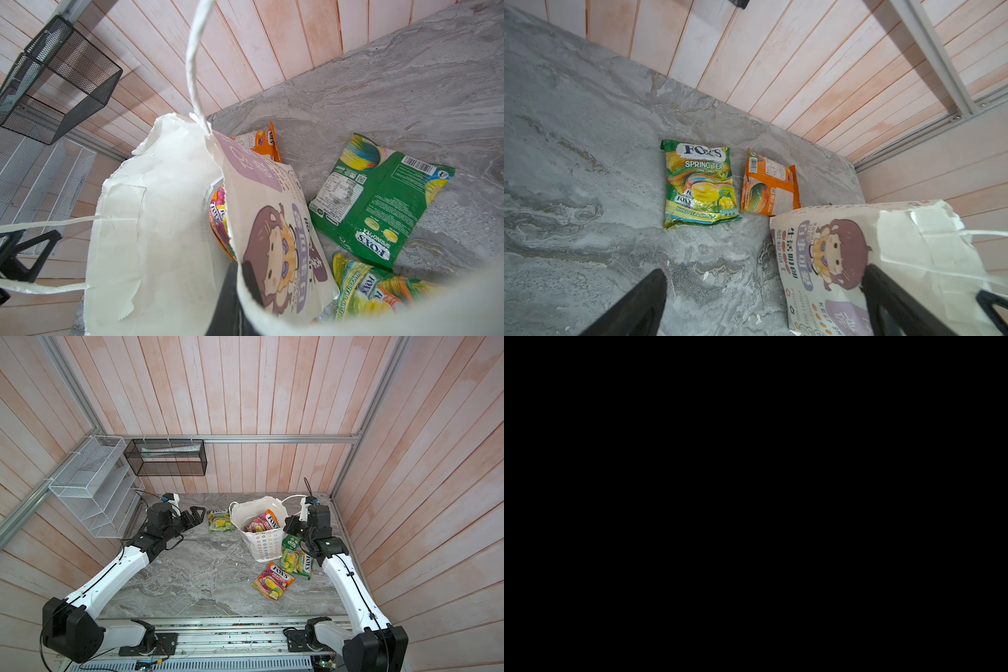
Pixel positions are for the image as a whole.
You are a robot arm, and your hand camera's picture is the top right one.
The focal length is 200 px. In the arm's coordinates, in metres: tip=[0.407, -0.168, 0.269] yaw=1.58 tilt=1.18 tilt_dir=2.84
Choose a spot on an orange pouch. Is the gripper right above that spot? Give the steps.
Orange pouch: pixel (770, 186)
Going straight down, the gripper lands at: (651, 297)
Gap right in the image ≈ 0.174 m
Gap up in the image ≈ 0.192 m
Image right, in the arm's axes = (cos(yaw), sin(yaw)) = (cos(1.58), sin(1.58)) = (-0.009, 1.000)
Image up, in the arm's axes = (-sin(yaw), cos(yaw)) = (-1.000, -0.009)
Move = gap right × image right + gap up × image up = 0.174 × (-0.009, 1.000) + 0.192 × (-1.000, -0.009) = (-0.194, 0.172) m
Goal = tip + move = (0.407, -0.168) + (-0.194, 0.172) = (0.213, 0.004) m
Length of the move = √((-0.194)² + 0.172²) = 0.259 m
Lined up (within 0.02 m)? 0.259 ≥ 0.02, so no
